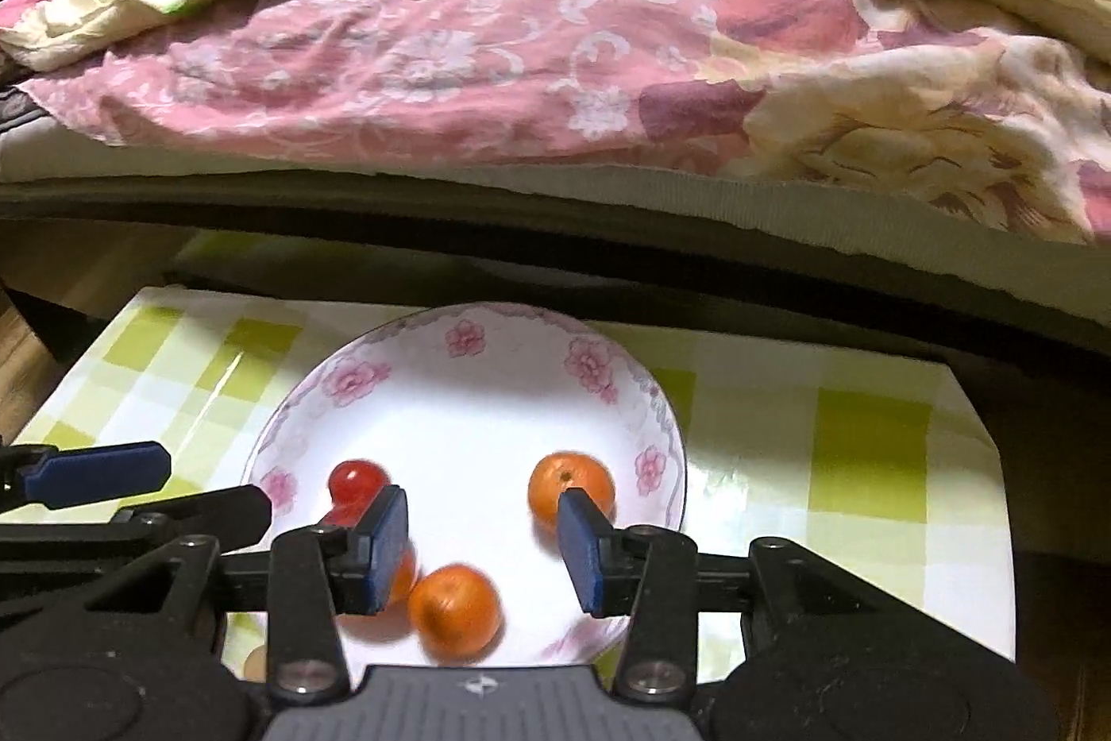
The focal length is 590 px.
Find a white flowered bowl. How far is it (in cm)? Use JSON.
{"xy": [456, 399], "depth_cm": 27.6}
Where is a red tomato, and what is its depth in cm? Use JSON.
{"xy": [354, 484], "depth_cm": 23.0}
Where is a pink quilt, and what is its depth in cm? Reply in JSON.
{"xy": [694, 61], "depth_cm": 17.8}
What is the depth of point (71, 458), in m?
0.154
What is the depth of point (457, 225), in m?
0.286
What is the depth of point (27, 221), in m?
0.499
